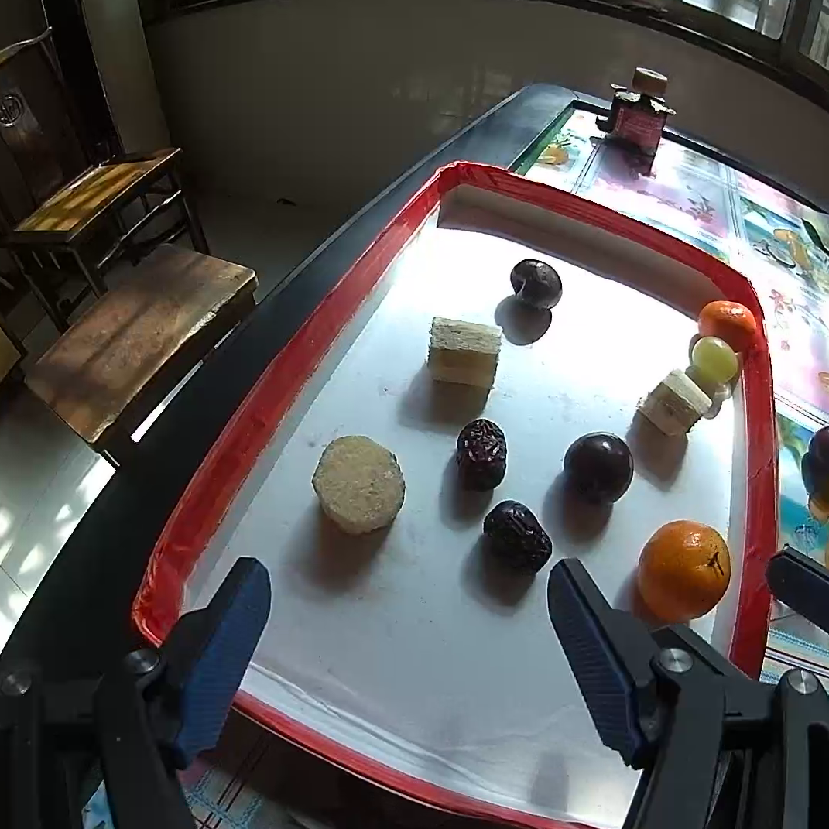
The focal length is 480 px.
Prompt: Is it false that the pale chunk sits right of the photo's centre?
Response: No

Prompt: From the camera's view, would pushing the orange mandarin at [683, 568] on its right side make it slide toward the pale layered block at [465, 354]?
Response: Yes

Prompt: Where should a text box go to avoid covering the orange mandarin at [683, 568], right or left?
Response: Left

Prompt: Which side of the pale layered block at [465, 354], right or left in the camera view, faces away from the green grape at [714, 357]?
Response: Left

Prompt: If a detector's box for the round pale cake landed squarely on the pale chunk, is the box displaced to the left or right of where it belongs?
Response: Right

